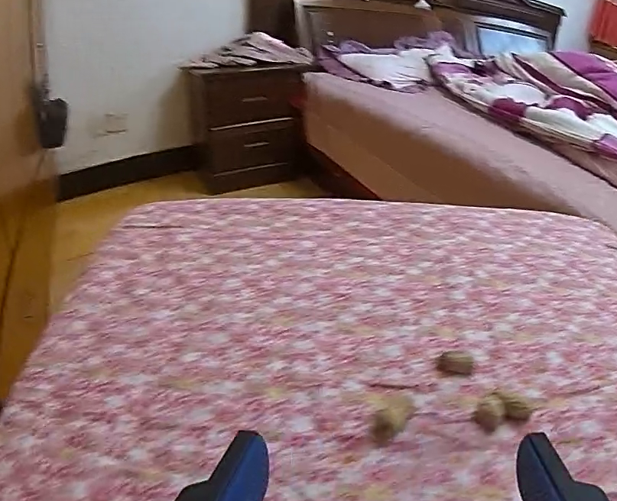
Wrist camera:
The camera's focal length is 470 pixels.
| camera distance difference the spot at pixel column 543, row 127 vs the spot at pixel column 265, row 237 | 29 inches |
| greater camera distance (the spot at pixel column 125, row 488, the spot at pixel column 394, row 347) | the spot at pixel column 394, row 347 |
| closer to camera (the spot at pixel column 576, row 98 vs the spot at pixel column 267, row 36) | the spot at pixel column 576, row 98 |
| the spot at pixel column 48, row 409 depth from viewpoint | 10 inches |
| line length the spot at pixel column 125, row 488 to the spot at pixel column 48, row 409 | 3 inches |
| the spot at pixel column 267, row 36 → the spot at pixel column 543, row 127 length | 48 inches |
